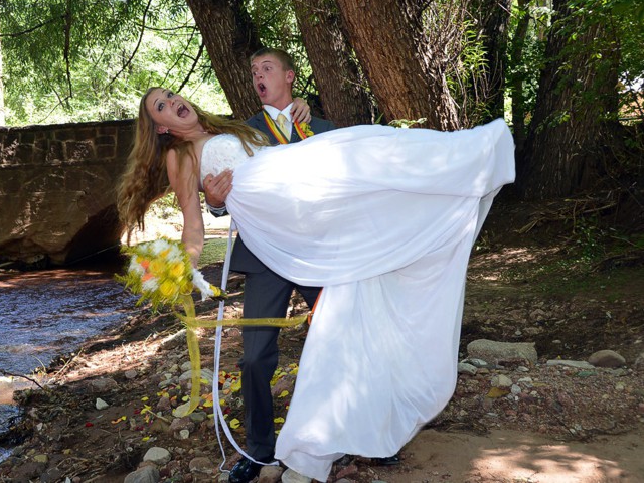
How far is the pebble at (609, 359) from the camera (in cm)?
395.5
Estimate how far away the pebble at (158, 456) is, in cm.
334.2
